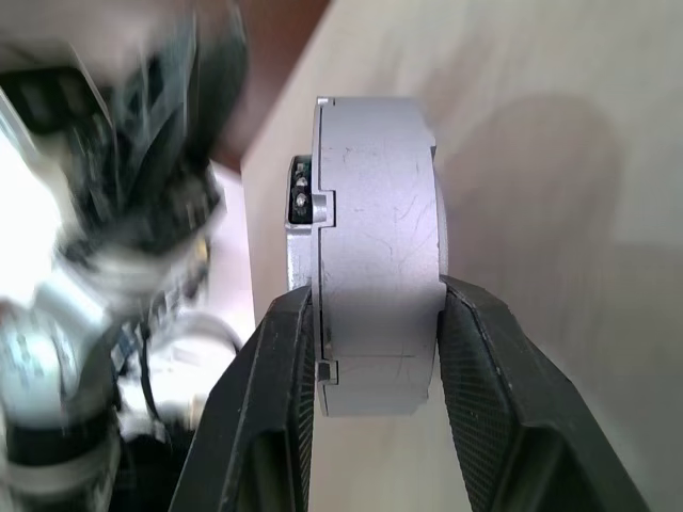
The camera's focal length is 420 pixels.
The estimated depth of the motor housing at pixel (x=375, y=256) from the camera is 3.5 inches.
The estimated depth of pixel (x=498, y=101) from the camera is 6.5 inches.
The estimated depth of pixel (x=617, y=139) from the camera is 4.5 inches.
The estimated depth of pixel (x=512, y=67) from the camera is 6.5 inches.
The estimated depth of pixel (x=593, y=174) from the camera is 4.6 inches.
